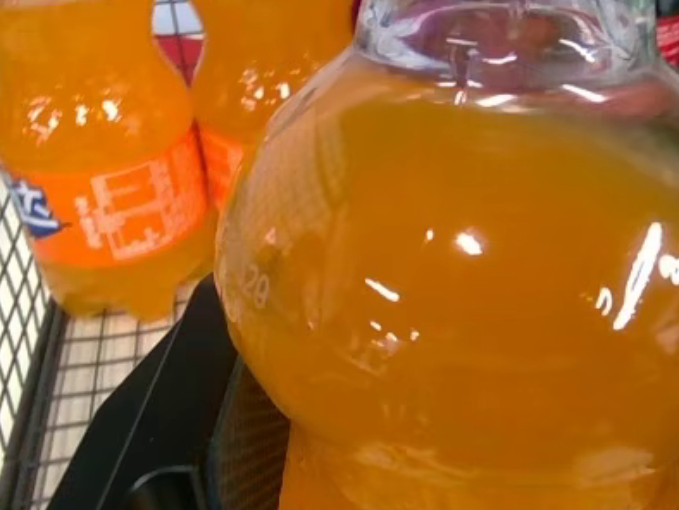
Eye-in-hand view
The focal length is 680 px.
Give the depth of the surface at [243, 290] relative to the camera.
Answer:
about 0.066 meters
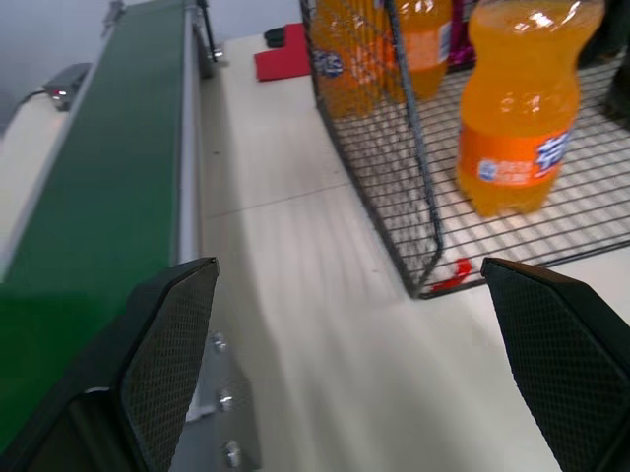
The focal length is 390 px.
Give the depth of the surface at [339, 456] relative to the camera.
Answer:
about 0.175 meters
